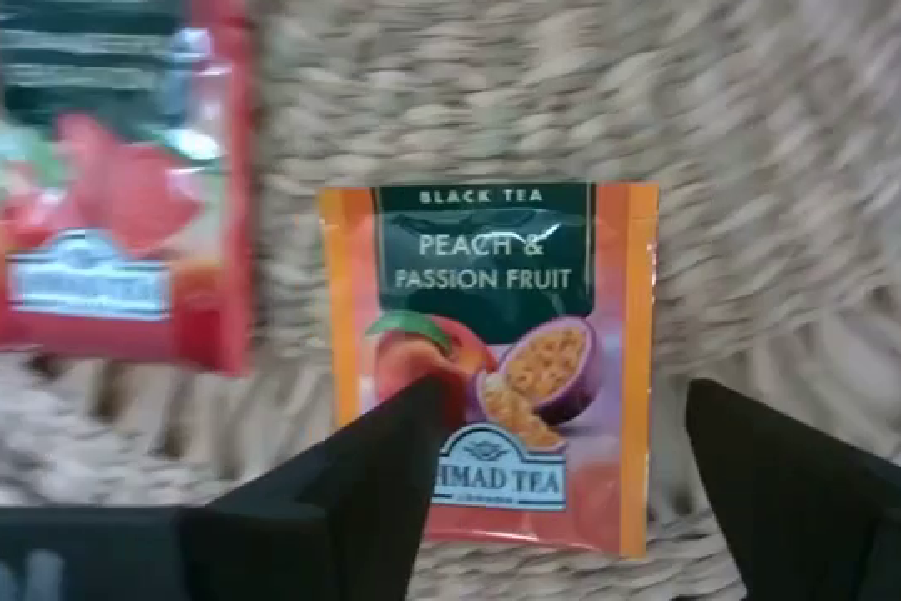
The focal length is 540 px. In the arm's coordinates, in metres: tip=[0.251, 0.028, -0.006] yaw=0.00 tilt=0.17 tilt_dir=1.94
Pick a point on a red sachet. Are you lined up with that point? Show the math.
Red sachet: at (114, 184)
Where the gripper would land: (566, 395)
Offset right in the picture ≈ -0.093 m
Offset up in the picture ≈ 0.042 m
Picture right, in the arm's axes = (cos(yaw), sin(yaw)) = (cos(0.00), sin(0.00)) = (1.000, 0.000)
Picture up, in the arm's axes = (-sin(yaw), cos(yaw)) = (0.000, 1.000)
Move = offset right · picture right + offset up · picture up = -0.093 · (1.000, 0.000) + 0.042 · (0.000, 1.000) = (-0.093, 0.042) m
New position = tip + move = (0.251, 0.028) + (-0.093, 0.042) = (0.158, 0.070) m
Distance to move = √((-0.093)² + 0.042²) = 0.102 m
Lined up (within 0.02 m)? 0.102 ≥ 0.02, so no
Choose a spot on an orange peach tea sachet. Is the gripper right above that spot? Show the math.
Orange peach tea sachet: at (489, 361)
Where the gripper would land: (566, 395)
Offset right in the picture ≈ -0.015 m
Offset up in the picture ≈ 0.008 m
Picture right, in the arm's axes = (cos(yaw), sin(yaw)) = (cos(0.00), sin(0.00)) = (1.000, 0.000)
Picture up, in the arm's axes = (-sin(yaw), cos(yaw)) = (0.000, 1.000)
Move = offset right · picture right + offset up · picture up = -0.015 · (1.000, 0.000) + 0.008 · (0.000, 1.000) = (-0.015, 0.008) m
New position = tip + move = (0.251, 0.028) + (-0.015, 0.008) = (0.236, 0.036) m
Distance to move = √((-0.015)² + 0.008²) = 0.017 m
Lined up (within 0.02 m)? 0.017 < 0.02, so yes
